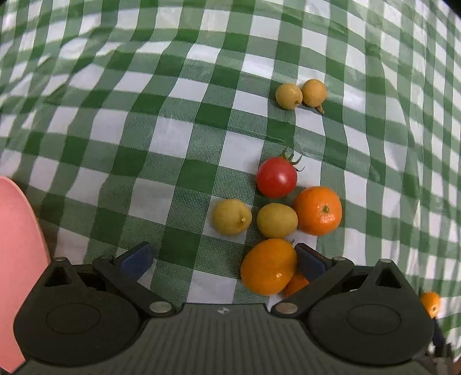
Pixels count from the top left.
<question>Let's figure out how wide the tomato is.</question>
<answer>3.1 cm.</answer>
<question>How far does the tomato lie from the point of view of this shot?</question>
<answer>15.3 cm.</answer>
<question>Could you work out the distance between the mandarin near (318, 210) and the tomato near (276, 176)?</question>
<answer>3.9 cm.</answer>
